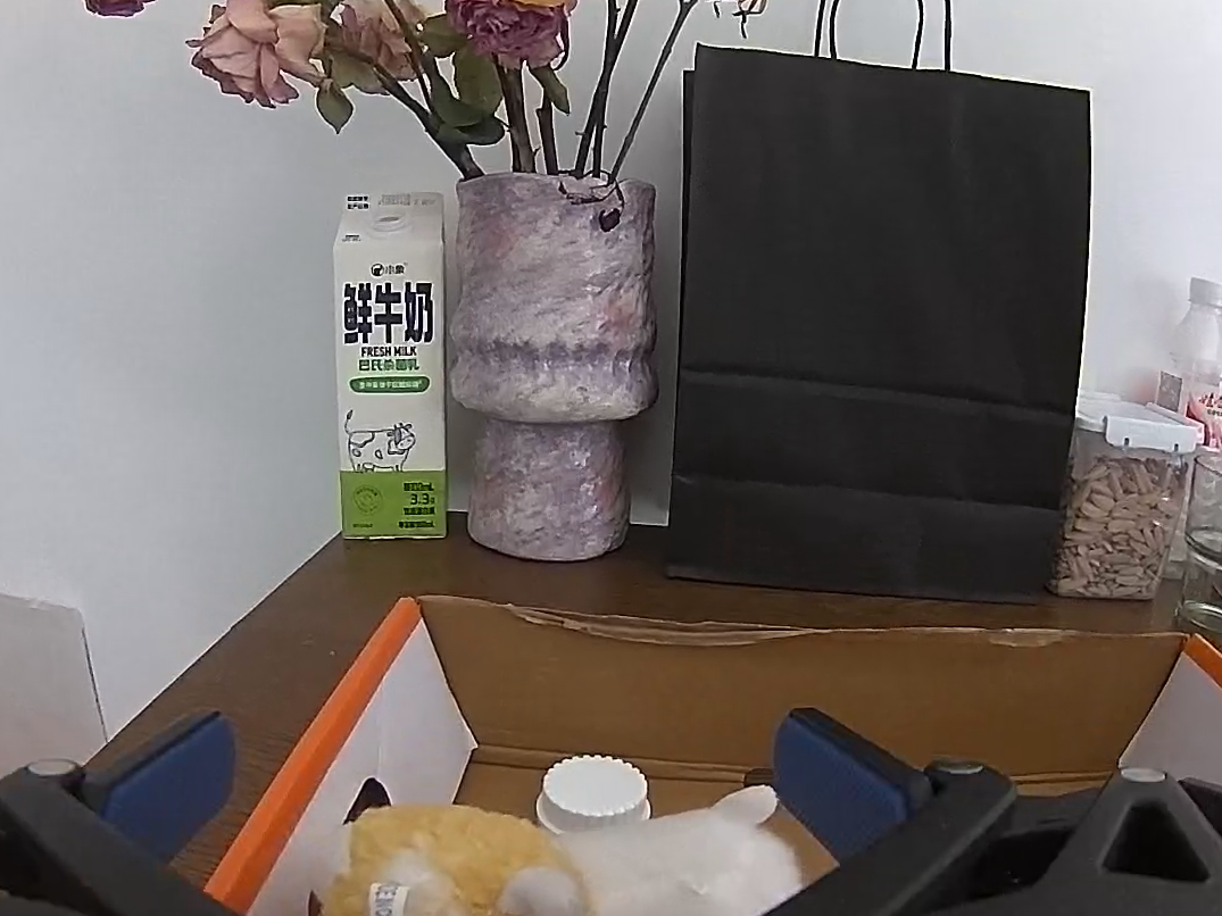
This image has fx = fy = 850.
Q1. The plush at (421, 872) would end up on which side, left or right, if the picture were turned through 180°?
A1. right

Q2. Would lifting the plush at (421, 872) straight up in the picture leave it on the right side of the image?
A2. no

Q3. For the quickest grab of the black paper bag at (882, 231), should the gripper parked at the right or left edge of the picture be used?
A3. right

